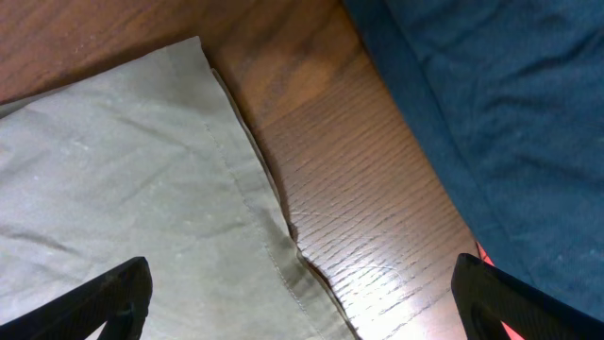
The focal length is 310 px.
**How far left or right of the fingertips is the dark navy blue cloth at (x=489, y=64)?
(A) left by 99 mm
(B) right by 99 mm**
(B) right by 99 mm

**Tell me whether the dark navy blue cloth at (x=489, y=64) is above or below the gripper axis in the wrist view, and how far.
(A) up by 55 mm
(B) down by 55 mm**
(A) up by 55 mm

**What is the depth gap between the gripper fingertips and the dark navy blue cloth at (x=489, y=64), along the approach direction only?
(A) 97 mm
(B) 168 mm
(C) 290 mm
(D) 56 mm**
(A) 97 mm

